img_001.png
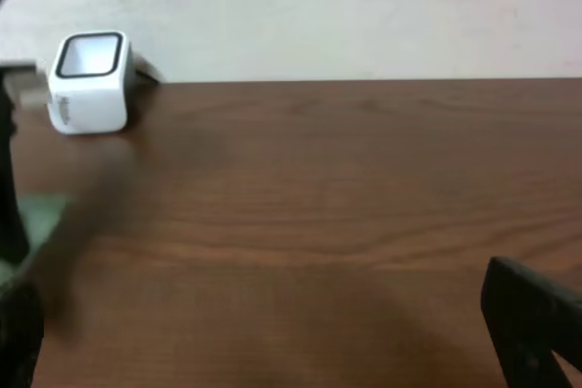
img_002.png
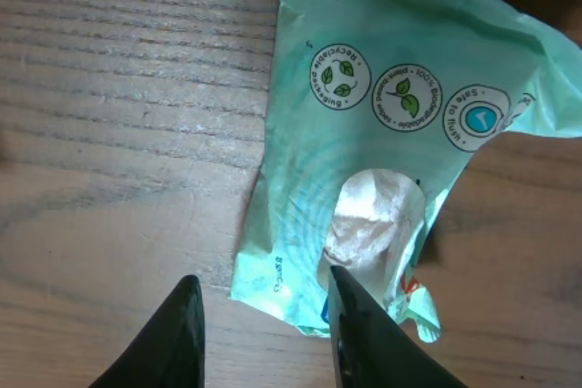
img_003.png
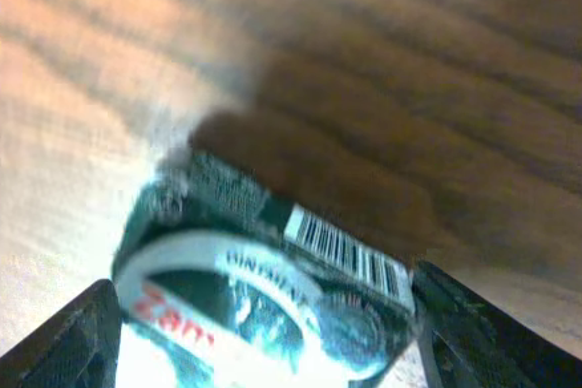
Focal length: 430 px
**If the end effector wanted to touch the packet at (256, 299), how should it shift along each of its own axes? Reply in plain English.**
0.1 cm to the right, 1.0 cm up and 0.8 cm back in the hand's frame.

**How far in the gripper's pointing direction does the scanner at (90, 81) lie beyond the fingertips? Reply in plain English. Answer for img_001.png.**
38.5 cm or so.

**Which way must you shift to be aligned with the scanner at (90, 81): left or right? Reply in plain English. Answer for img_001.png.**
The answer is left.

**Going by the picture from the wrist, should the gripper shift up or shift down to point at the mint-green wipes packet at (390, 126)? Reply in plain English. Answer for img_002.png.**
In the picture, up.

